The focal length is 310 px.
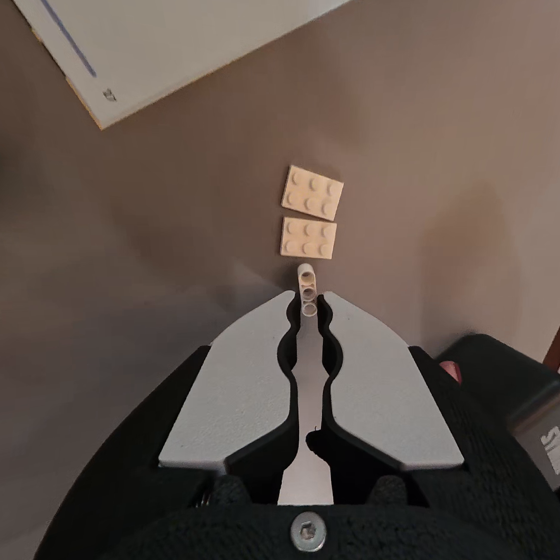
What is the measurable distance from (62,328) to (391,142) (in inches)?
6.23

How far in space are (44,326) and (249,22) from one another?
13.6cm

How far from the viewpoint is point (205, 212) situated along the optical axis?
0.134 m

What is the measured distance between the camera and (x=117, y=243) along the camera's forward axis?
0.429 feet

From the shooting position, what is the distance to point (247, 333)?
0.333 ft

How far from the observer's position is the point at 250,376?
0.273 ft

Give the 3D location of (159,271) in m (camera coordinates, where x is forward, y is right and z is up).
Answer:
(0.136, -0.048, 0.002)

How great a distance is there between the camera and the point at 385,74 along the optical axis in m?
0.133

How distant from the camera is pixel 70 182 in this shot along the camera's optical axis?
123mm

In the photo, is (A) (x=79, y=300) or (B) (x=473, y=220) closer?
(A) (x=79, y=300)

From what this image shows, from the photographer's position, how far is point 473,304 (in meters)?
0.173

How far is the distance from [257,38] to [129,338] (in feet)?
0.413

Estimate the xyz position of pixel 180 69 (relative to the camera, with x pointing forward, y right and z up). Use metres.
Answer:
(0.121, -0.032, 0.070)

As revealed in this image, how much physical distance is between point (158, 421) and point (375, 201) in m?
0.125

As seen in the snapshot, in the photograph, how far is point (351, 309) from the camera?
0.363 ft

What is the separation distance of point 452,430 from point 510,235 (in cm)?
14.9

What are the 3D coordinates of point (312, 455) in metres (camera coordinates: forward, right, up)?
(0.180, 0.021, -0.110)

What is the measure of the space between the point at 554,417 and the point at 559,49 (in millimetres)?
170

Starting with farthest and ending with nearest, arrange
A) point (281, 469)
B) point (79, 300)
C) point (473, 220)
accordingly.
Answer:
1. point (473, 220)
2. point (79, 300)
3. point (281, 469)

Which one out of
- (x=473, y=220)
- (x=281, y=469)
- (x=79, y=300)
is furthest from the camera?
(x=473, y=220)

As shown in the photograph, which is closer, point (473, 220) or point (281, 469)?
point (281, 469)

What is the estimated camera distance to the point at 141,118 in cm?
12.2
